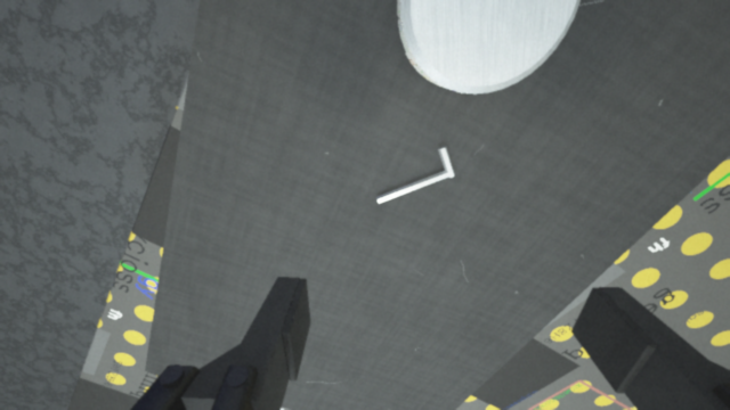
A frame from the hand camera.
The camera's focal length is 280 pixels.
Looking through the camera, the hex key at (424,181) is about 20.5 centimetres away.
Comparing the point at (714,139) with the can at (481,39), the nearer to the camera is the can at (481,39).
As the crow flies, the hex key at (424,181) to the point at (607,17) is 13.9 centimetres.
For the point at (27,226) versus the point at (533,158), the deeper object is the point at (27,226).
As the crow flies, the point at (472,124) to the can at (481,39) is 6.1 centimetres.
